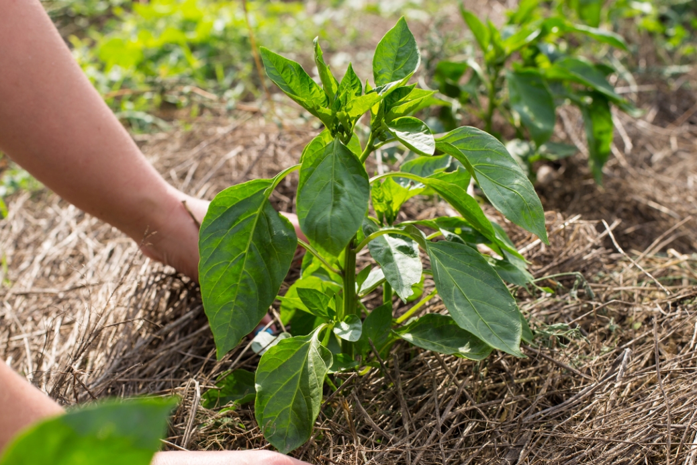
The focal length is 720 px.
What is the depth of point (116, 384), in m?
0.611
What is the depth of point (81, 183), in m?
0.603
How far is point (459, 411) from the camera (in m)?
0.556
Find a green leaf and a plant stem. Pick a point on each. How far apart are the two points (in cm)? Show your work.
Green leaf: pixel (242, 259), depth ~ 48.2 cm
Plant stem: pixel (348, 289), depth ~ 52.5 cm
Difference across the image ~ 7.3 cm
Depth difference = 52.5 - 48.2 = 4.3 cm
Distance = sqrt(difference across the image**2 + depth difference**2) = sqrt(7.3**2 + 4.3**2) = 8.5 cm
